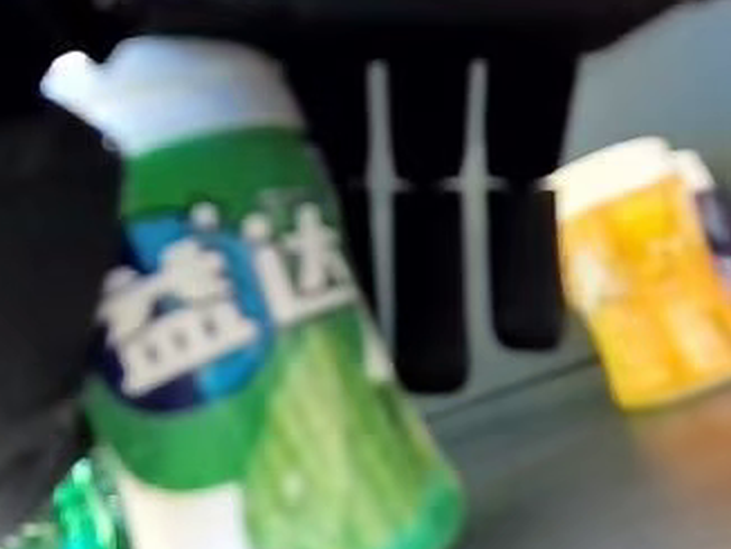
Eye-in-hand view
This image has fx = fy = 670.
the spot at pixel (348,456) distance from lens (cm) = 7.4
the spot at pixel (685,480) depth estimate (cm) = 11.7
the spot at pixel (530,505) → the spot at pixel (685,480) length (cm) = 3.4
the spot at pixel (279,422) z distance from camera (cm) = 7.3
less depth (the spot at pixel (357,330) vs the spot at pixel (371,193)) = spot at pixel (357,330)
